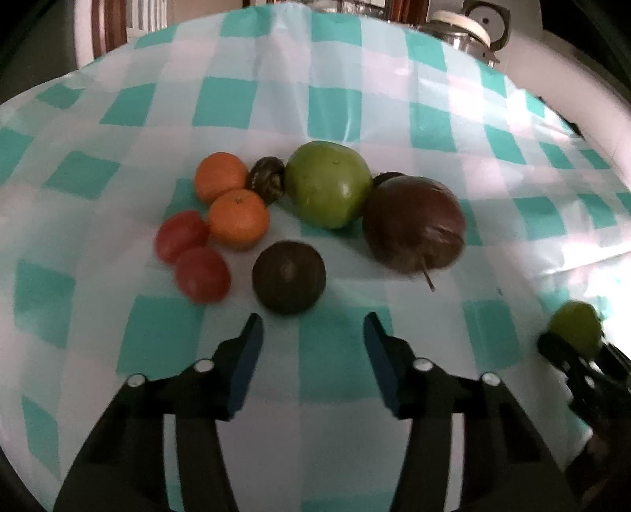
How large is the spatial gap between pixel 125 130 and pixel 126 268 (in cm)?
12.2

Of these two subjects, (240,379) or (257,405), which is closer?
(240,379)

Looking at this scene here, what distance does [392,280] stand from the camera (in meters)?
0.147

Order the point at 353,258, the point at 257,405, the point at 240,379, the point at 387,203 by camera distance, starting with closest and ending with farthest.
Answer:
1. the point at 240,379
2. the point at 257,405
3. the point at 387,203
4. the point at 353,258

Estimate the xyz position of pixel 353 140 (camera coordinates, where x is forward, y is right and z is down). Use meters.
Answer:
(0.175, 0.030, -0.095)

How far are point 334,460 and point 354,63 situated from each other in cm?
26.6

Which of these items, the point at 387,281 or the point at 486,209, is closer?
the point at 387,281

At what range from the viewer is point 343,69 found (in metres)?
0.151

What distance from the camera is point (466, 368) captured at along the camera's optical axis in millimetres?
114

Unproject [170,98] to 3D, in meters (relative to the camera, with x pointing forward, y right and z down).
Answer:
(0.141, -0.120, -0.134)

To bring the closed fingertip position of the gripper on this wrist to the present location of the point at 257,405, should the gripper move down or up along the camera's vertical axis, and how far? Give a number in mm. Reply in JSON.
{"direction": "down", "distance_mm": 37}

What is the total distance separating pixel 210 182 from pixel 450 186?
0.192m

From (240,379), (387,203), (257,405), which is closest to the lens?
(240,379)

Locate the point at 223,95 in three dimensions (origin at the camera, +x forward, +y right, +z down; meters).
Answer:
(0.149, -0.072, -0.129)

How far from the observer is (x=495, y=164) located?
17.8cm

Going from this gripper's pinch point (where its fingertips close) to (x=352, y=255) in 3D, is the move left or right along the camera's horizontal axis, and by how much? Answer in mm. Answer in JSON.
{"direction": "right", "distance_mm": 24}

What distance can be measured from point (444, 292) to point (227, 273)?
136mm

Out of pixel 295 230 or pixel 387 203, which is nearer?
pixel 387 203

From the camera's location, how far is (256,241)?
15.2 centimetres

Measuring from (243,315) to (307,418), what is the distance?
0.065 m

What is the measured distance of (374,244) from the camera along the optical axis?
14.2 centimetres

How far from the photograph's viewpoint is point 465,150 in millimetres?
180

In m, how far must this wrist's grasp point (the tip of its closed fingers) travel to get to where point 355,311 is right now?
0.024

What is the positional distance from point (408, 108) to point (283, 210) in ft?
0.457

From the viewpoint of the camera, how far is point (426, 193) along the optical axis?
12.1cm

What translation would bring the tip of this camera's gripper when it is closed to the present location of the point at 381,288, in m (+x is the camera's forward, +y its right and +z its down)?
(0.013, 0.040, -0.017)

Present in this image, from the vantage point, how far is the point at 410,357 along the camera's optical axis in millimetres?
79
